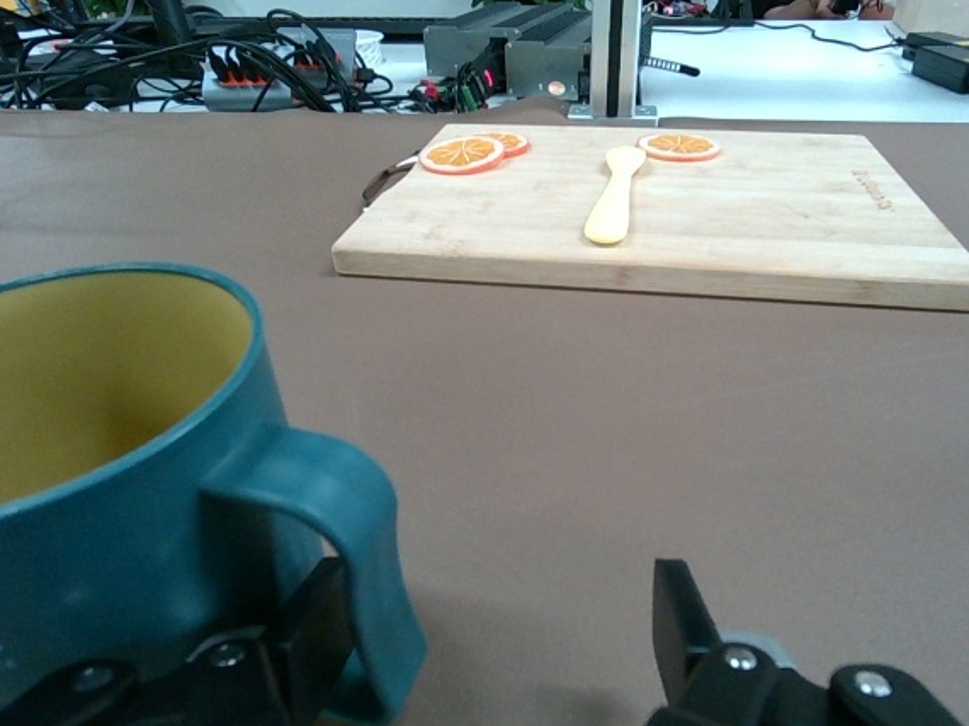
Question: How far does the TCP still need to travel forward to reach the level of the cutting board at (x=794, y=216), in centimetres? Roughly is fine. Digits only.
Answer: 22

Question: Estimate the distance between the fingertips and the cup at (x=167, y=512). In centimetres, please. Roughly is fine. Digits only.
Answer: 9

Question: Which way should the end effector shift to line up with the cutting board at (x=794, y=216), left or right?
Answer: right

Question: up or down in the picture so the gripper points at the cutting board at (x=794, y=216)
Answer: up

